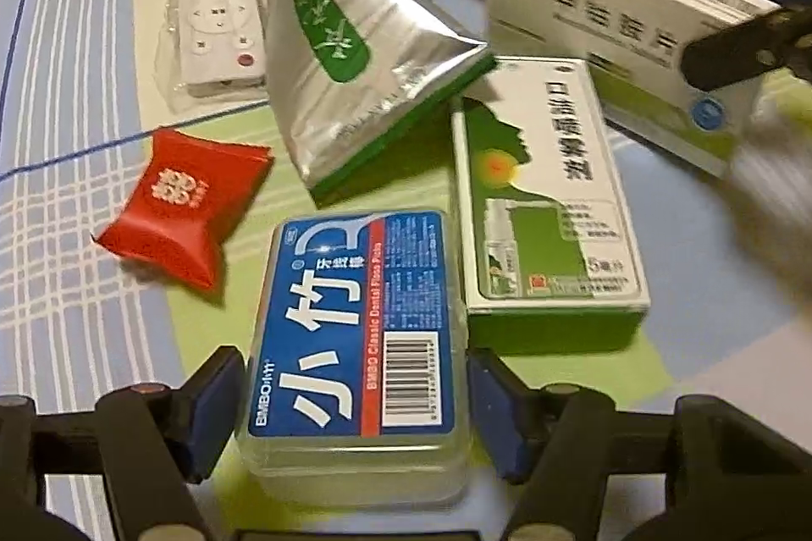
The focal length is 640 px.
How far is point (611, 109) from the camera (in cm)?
24.4
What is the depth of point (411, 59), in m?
0.221
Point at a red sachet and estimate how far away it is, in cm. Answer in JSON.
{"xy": [185, 202], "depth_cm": 21.3}
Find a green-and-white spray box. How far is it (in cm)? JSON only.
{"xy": [549, 219], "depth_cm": 18.9}
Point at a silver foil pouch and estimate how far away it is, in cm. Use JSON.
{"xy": [362, 50], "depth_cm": 22.6}
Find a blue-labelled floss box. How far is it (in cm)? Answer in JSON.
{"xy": [358, 338], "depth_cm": 14.2}
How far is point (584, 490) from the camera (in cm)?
6.9
